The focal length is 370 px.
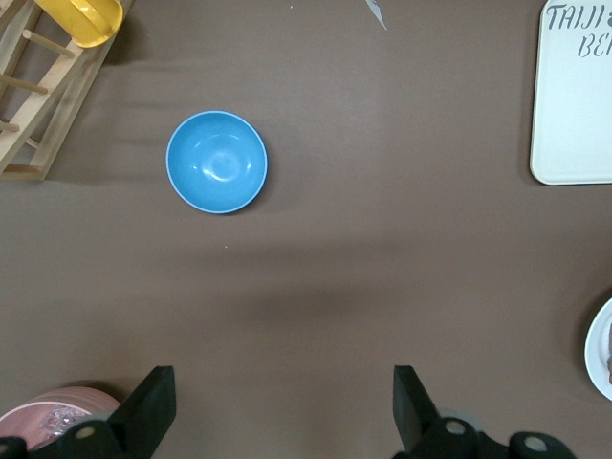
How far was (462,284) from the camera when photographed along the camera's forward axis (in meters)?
0.580

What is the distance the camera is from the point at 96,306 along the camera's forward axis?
581mm

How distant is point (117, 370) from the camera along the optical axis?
60.0cm

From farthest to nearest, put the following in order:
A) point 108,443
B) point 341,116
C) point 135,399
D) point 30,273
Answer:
point 30,273, point 341,116, point 135,399, point 108,443

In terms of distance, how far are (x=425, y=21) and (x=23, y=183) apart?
0.631m

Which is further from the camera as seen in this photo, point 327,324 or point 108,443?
point 327,324

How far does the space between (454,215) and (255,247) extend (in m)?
0.306

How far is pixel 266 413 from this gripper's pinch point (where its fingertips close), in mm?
514

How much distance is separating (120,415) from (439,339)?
56.3cm

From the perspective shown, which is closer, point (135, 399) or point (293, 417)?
point (135, 399)

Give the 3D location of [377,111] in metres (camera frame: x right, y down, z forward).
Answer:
(0.099, -0.177, 0.535)

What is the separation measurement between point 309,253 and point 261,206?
0.337 ft

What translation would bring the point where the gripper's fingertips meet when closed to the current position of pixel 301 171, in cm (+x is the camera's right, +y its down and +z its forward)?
(-0.1, -15.4, 38.5)

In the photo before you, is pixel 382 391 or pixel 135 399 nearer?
pixel 135 399

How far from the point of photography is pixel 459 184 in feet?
1.816

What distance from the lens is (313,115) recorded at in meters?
0.535

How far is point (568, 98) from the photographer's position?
536 millimetres

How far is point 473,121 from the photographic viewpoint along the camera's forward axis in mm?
539

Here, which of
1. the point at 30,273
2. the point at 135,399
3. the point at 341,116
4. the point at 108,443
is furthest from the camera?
the point at 30,273

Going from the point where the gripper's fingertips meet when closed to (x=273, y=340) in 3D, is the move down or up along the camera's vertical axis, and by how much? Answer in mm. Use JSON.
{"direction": "down", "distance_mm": 110}

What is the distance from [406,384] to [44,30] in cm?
65.3

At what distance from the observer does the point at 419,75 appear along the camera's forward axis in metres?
0.528

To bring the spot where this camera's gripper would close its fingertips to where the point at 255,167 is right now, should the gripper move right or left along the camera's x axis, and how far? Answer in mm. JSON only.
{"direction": "left", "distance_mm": 66}

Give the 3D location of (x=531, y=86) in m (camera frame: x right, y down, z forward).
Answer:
(0.322, -0.214, 0.532)

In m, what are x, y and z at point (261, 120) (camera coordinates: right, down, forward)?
(-0.069, -0.163, 0.536)

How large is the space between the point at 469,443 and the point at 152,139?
21.79 inches

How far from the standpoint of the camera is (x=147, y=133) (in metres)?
0.538
